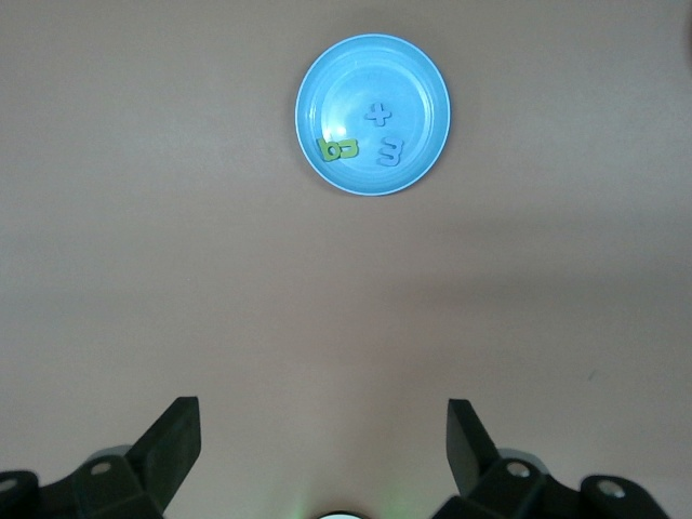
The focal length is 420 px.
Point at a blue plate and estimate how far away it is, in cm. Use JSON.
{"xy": [373, 97], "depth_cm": 55.0}
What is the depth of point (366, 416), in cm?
64.6
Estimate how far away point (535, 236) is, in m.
0.585
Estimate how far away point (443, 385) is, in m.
0.631
